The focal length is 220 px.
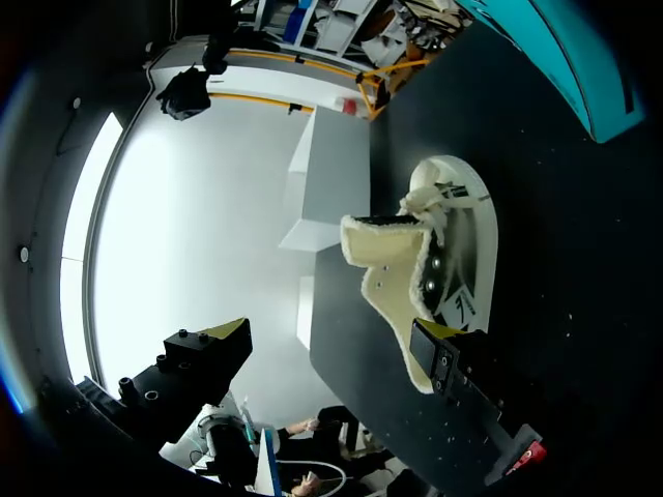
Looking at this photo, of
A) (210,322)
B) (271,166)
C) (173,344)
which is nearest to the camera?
(173,344)

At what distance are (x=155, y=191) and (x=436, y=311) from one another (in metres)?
1.926

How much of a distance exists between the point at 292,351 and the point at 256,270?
67.3 cm

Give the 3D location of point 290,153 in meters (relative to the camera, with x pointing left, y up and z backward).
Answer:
(0.357, 0.782, -1.709)

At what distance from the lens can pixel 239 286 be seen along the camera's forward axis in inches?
57.09

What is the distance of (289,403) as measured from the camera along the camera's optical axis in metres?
1.432

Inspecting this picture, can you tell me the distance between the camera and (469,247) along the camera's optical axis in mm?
167

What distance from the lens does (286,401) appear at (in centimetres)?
142.7

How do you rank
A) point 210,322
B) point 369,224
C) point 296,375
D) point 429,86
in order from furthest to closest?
point 296,375 > point 210,322 > point 429,86 > point 369,224

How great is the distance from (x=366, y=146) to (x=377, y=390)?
0.510 meters

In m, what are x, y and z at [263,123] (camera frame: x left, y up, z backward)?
(0.615, 1.091, -1.660)

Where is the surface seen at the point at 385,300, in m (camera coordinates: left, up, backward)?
(-0.054, -0.056, -0.216)

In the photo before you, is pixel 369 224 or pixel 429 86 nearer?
pixel 369 224

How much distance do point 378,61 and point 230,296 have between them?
256.1 cm

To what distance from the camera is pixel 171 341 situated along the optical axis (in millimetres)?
66

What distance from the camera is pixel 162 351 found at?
1.123 meters

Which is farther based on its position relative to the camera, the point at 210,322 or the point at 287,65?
the point at 287,65

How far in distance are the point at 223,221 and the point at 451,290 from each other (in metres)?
1.602

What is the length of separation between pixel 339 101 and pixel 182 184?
1.717 metres

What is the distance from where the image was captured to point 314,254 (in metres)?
1.683

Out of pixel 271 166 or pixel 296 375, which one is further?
pixel 271 166

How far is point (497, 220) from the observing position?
0.574 ft

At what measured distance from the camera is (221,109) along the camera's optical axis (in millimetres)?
1542
